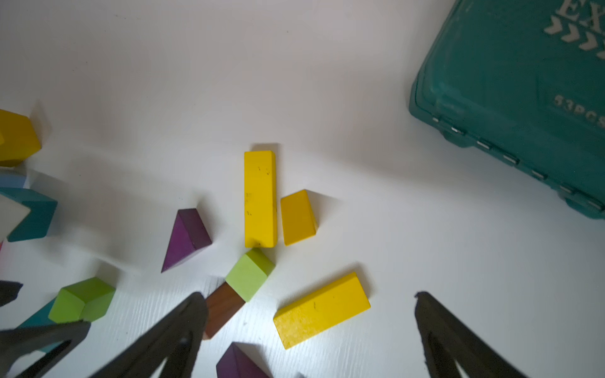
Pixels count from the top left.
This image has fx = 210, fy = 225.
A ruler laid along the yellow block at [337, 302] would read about ninety millimetres.
